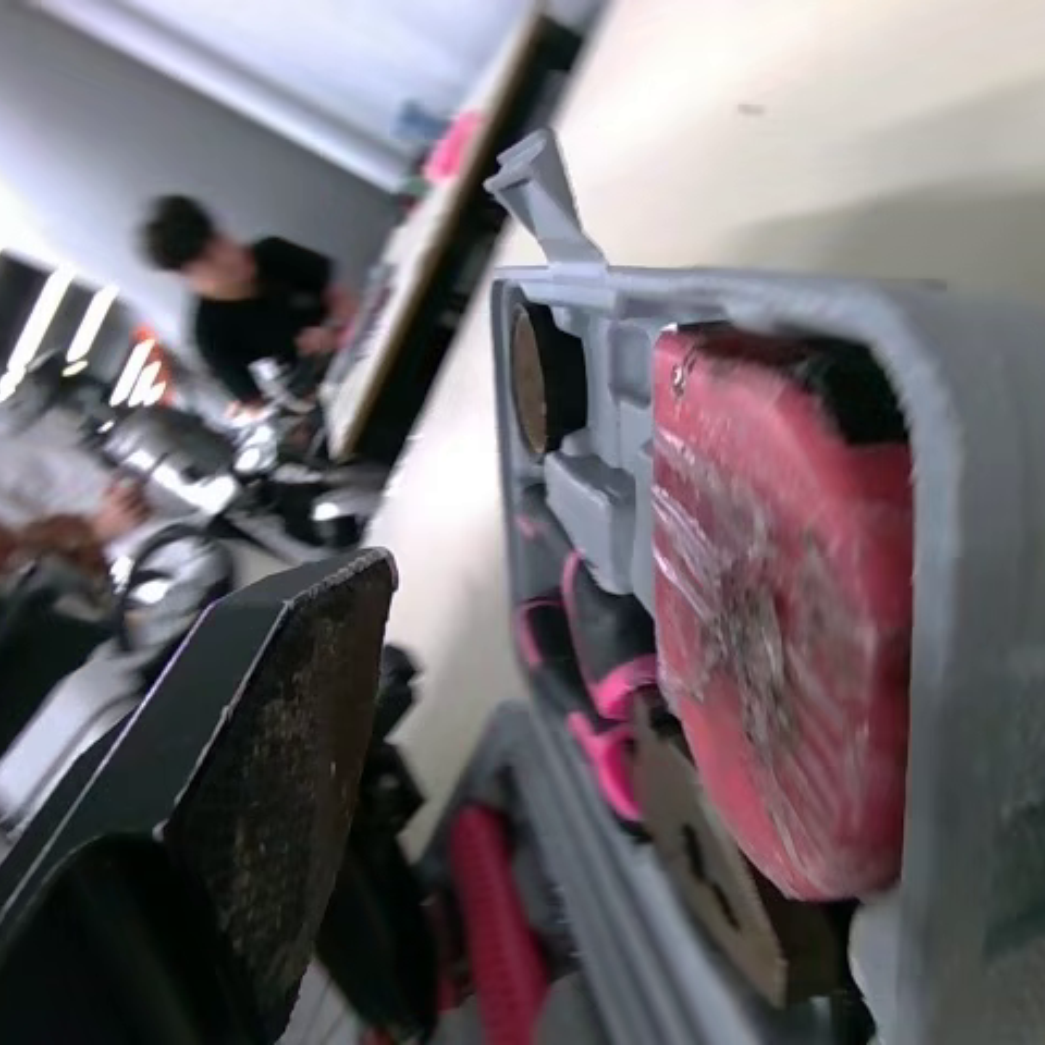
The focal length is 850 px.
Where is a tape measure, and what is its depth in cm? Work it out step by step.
Pixel: (773, 610)
Endpoints: (782, 336), (782, 891)
Size in pixels = 891 - 336 = 555 px
Real size ≈ 5.3 cm
Depth = focal length * real size / size in pixels = 850 * 5.3 / 555 = 8.1 cm
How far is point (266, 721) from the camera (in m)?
0.065
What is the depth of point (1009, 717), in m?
0.061
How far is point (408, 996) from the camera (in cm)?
23.8
